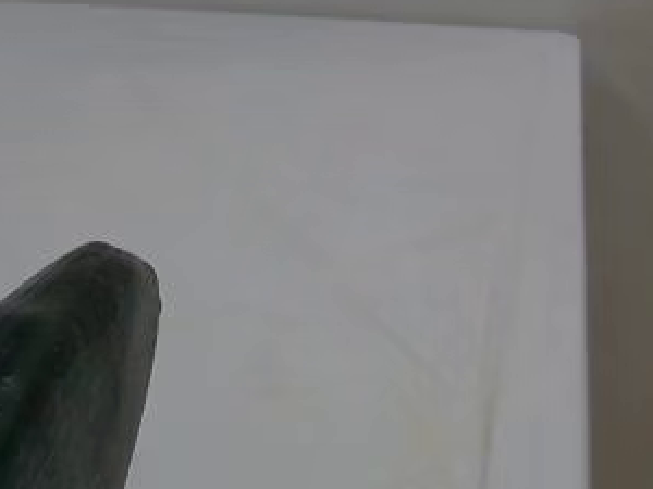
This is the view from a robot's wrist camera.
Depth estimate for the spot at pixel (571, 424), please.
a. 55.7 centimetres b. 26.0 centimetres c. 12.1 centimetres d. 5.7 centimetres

b

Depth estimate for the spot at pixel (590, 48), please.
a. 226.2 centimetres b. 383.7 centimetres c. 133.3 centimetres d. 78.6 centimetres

d

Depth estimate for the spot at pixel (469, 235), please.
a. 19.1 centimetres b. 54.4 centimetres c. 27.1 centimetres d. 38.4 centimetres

d

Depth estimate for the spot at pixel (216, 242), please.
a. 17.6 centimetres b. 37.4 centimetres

b

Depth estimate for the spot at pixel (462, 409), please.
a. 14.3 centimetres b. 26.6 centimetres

b

